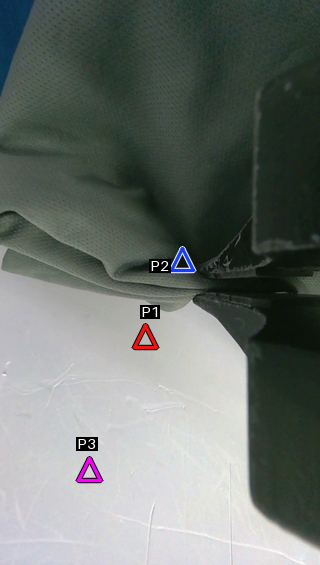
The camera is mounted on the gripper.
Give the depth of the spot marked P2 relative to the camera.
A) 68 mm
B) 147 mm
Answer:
B)
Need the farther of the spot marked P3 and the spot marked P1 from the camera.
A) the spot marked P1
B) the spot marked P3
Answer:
A)
